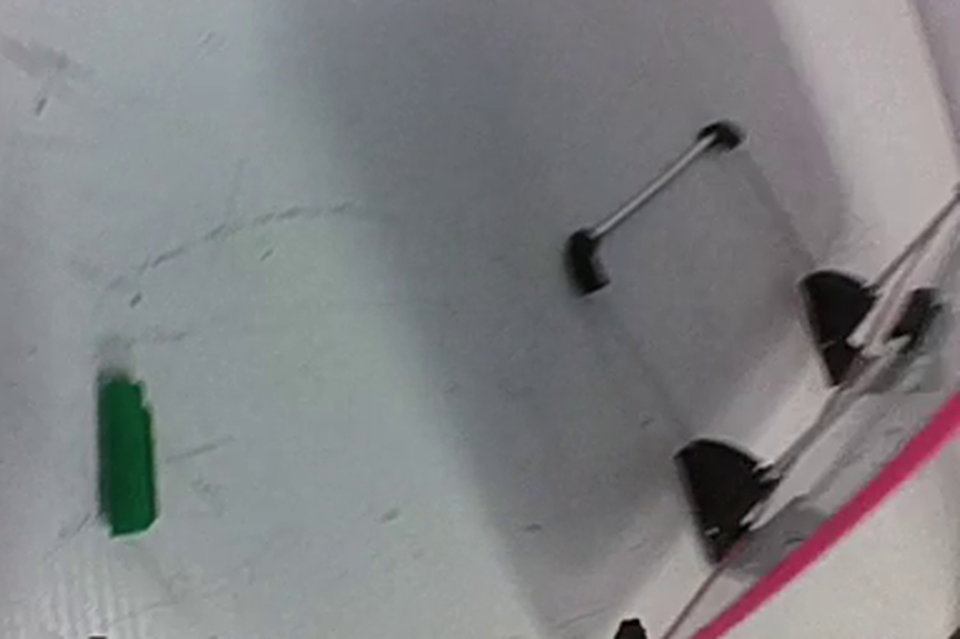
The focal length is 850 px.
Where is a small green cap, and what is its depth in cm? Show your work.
Location: (126, 454)
Edge pixels: (126, 372), (126, 535)
Size in the image = 535 - 372 = 163 px
Physical size ≈ 4.5 cm
Distance = focal length × physical size / size in the image = 850 × 4.5 / 163 = 23.5 cm
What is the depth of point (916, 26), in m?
0.67
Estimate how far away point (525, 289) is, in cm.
32.0
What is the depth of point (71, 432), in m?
0.22
